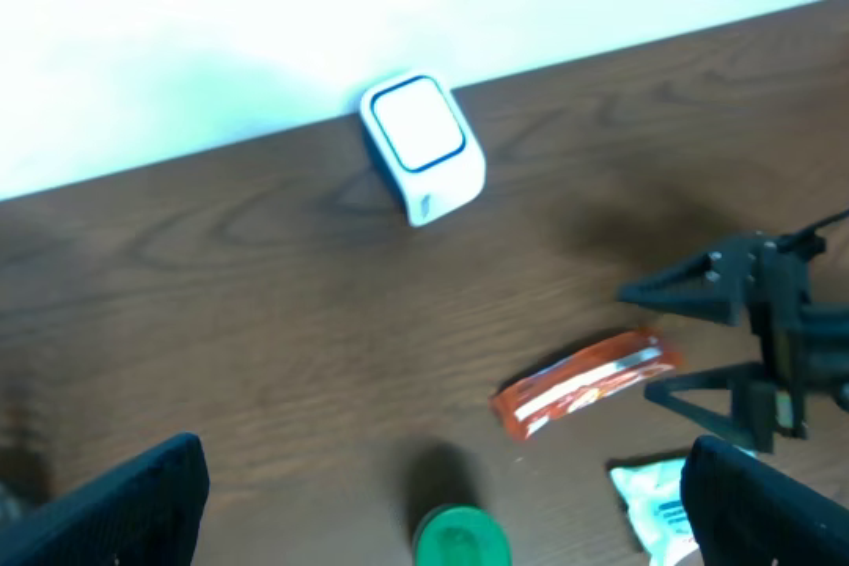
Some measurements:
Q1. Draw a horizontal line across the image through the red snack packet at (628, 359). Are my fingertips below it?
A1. Yes.

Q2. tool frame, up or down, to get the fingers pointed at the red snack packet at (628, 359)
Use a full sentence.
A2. For pointing at the red snack packet at (628, 359), the required vertical shift in the gripper frame is down.

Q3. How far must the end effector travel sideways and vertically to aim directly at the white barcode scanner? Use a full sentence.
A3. The in-plane displacement between the gripper axis and the white barcode scanner amounts to 1.1 in to the left and 0.2 in up.

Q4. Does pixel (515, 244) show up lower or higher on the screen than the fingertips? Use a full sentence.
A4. Pixel (515, 244) is higher in the image.

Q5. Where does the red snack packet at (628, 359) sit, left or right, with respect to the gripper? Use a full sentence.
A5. To reach the red snack packet, the hand has to go right.

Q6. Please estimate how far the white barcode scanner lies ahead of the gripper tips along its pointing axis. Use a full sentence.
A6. The forward distance from the fingertips along the approach axis to the white barcode scanner is 17.1 in.

